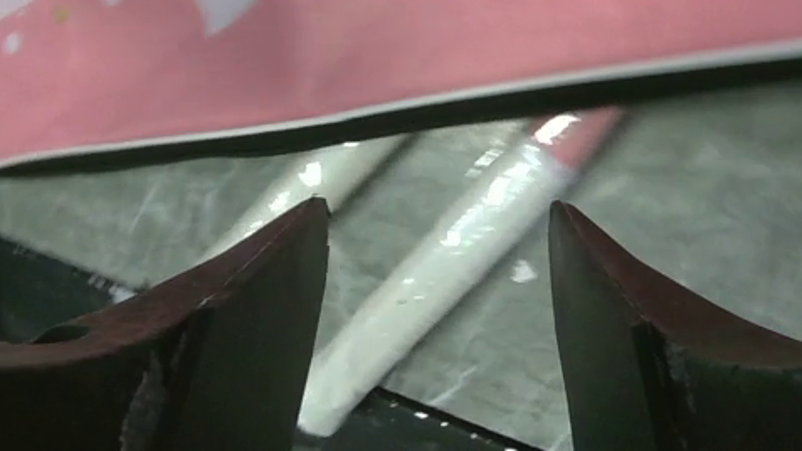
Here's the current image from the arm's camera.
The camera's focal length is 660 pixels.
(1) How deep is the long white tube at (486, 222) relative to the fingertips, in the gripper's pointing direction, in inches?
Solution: around 1.5 inches
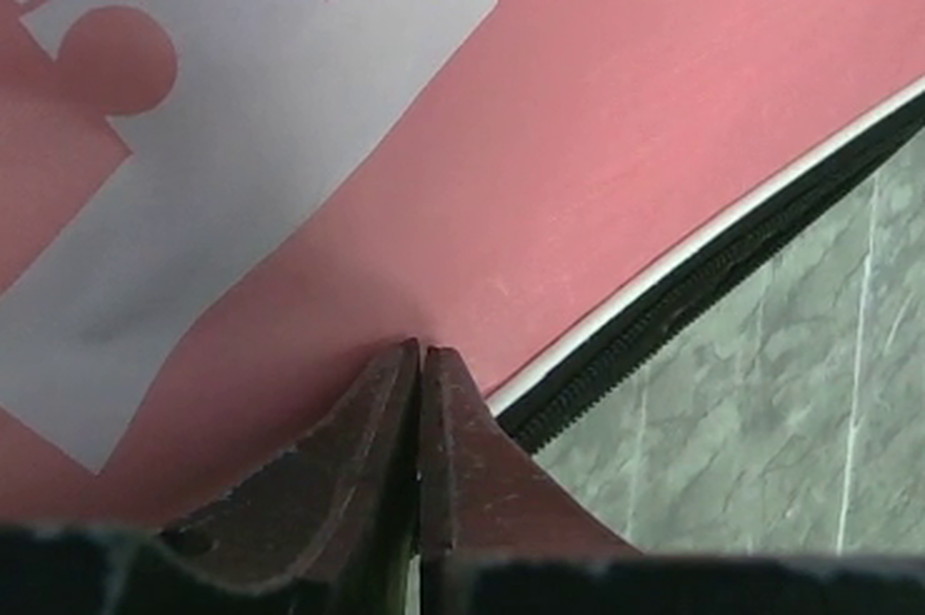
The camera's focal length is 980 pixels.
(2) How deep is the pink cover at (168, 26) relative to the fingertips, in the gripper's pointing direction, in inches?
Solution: around 0.5 inches
